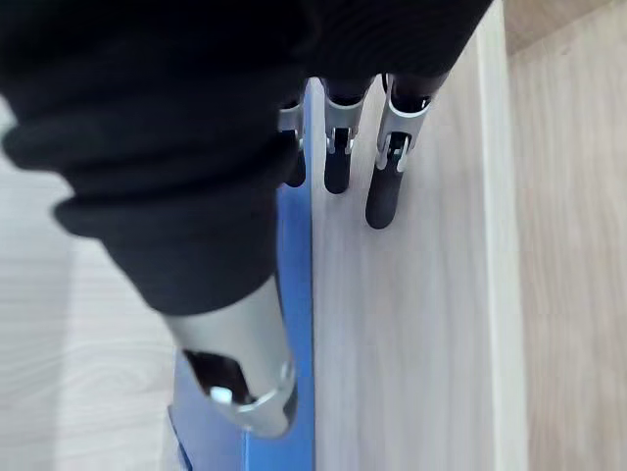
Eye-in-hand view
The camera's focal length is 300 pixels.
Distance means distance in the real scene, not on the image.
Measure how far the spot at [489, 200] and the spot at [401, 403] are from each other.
Around 8.4 centimeters

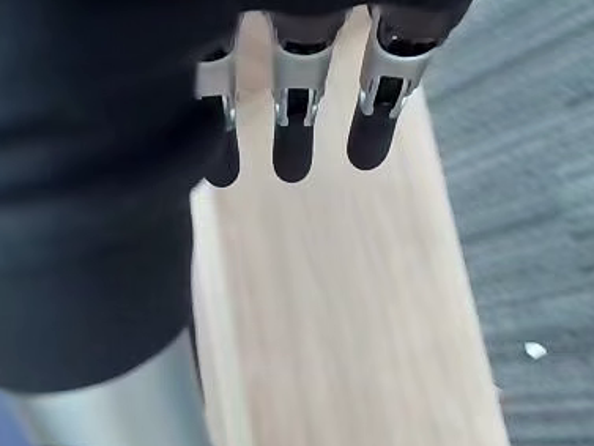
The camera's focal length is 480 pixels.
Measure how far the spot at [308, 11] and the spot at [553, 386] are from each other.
Around 62.0 centimeters

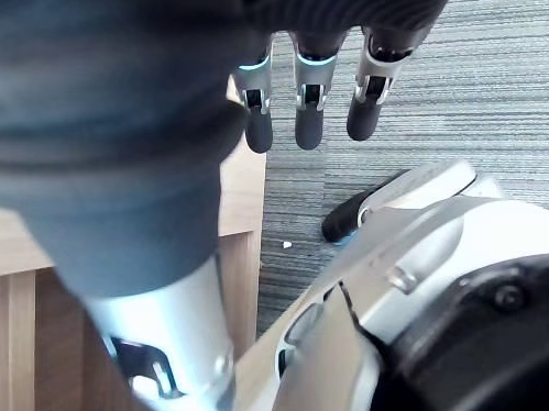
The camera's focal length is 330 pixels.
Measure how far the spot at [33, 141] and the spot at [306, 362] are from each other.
Around 7.7 centimeters

